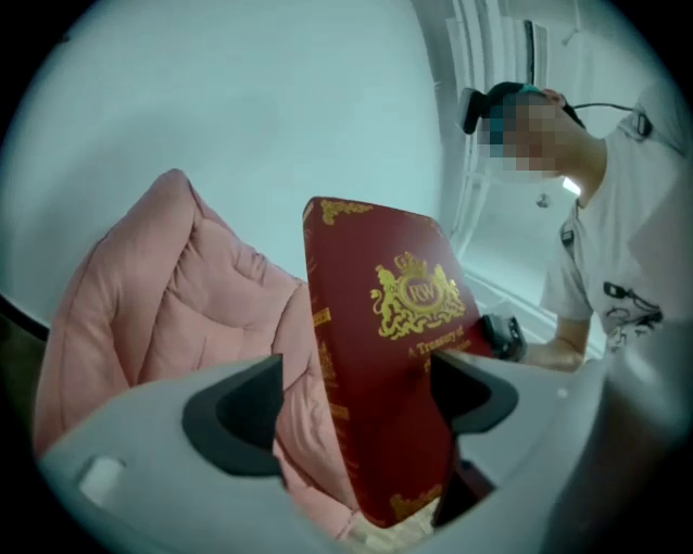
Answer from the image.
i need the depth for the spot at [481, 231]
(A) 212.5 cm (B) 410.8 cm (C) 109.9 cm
(A) 212.5 cm

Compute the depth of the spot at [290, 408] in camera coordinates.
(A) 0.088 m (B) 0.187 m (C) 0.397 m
(C) 0.397 m

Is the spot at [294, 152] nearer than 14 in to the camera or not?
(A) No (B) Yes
(A) No

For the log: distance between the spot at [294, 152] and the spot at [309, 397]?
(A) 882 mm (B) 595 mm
(A) 882 mm

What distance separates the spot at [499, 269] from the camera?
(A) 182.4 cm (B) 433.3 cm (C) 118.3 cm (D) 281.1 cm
(A) 182.4 cm

